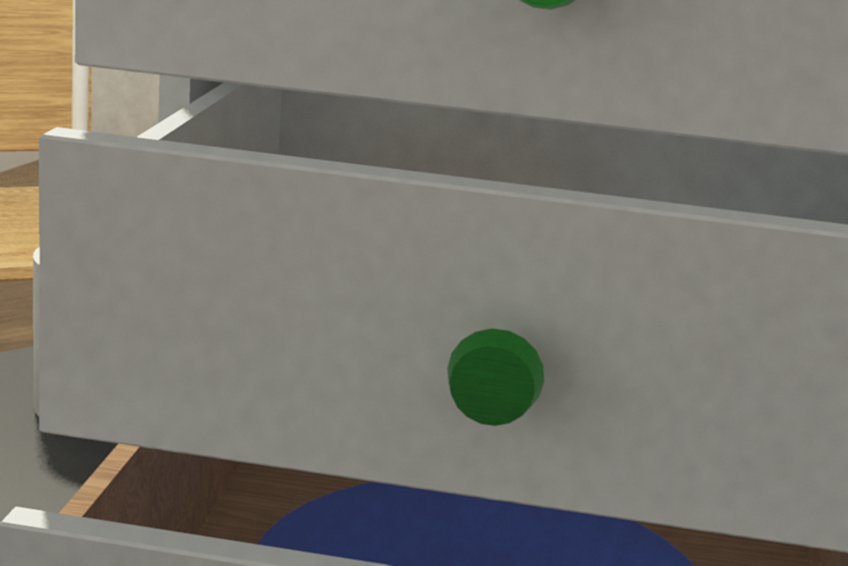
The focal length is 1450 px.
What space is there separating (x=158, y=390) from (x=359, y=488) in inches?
8.71

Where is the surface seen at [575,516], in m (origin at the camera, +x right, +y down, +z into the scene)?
(0.068, 0.105, 0.656)

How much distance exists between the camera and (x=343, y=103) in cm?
68.4

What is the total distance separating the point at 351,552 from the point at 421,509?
0.157ft

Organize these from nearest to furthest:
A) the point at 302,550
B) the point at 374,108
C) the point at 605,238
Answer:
the point at 605,238 < the point at 302,550 < the point at 374,108

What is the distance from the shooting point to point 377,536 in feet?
2.079

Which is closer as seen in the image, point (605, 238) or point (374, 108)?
point (605, 238)

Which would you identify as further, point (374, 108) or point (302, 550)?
point (374, 108)

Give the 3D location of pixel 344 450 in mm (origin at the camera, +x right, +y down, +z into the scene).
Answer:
(-25, 52, 450)

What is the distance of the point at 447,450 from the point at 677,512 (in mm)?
72

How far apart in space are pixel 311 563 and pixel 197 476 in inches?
7.99

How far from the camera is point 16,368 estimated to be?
831 mm

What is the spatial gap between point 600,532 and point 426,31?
0.292 meters

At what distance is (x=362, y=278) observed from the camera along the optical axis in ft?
1.416

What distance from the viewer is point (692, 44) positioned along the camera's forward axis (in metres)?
0.423

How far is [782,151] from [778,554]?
183 mm

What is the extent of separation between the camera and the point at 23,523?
0.442 meters

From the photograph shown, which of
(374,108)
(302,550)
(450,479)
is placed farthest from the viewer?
(374,108)

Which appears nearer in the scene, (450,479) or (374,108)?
(450,479)

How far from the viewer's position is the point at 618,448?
0.436 m

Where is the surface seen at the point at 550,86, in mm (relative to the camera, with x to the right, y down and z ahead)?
(38, -59, 433)

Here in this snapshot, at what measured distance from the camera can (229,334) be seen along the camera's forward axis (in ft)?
1.457

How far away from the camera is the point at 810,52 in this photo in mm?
418
